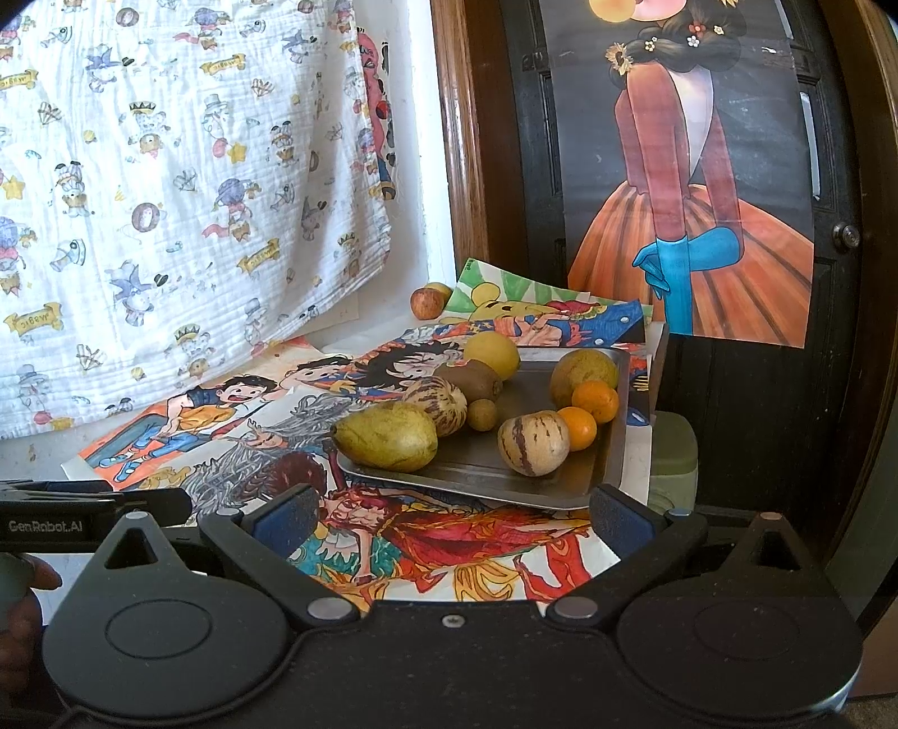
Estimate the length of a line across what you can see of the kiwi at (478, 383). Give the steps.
Physical size ≈ 4.9 cm
Edge pixels: (452, 364), (496, 397)
Size in pixels = √((496 - 452)² + (397 - 364)²) = 55 px
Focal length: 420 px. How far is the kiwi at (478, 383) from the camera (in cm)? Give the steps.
Distance = focal length · physical size / size in pixels = 420 · 4.9 / 55 = 37.4 cm
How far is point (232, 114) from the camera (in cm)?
40.5
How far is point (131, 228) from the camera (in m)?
0.337
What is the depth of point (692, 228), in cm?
76.2
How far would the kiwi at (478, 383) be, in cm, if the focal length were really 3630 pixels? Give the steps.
Distance = focal length · physical size / size in pixels = 3630 · 4.9 / 55 = 323.4 cm
